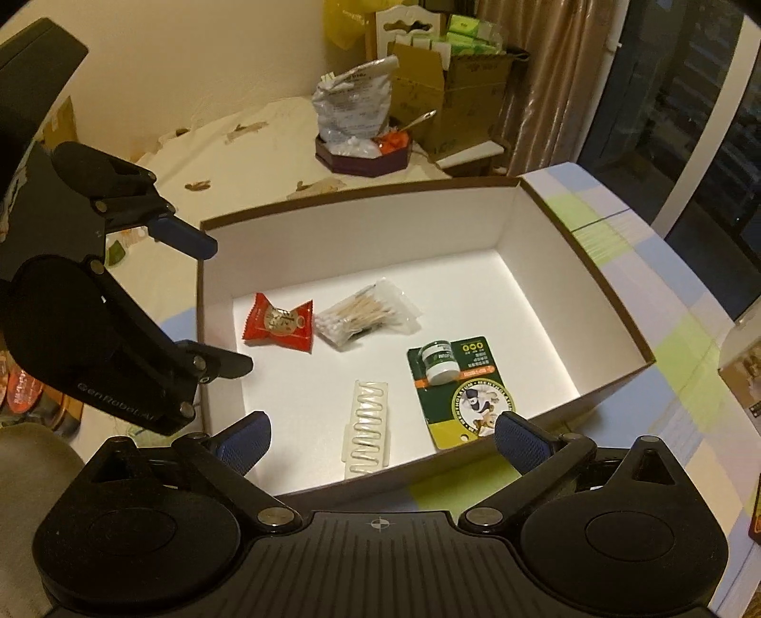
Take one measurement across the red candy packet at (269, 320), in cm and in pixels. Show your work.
Real size ~ 6.8 cm
Opposite edges: (246, 318), (312, 326)
Apparent size = sqrt((312 - 246)**2 + (326 - 318)**2) = 66 px
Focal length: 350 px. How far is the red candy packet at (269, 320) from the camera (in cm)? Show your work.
Distance = focal length * real size / apparent size = 350 * 6.8 / 66 = 36.1 cm
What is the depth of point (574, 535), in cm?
4.6
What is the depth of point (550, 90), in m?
1.13
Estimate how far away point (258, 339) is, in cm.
34.9
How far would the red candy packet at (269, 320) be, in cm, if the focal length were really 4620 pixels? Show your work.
Distance = focal length * real size / apparent size = 4620 * 6.8 / 66 = 476.0 cm
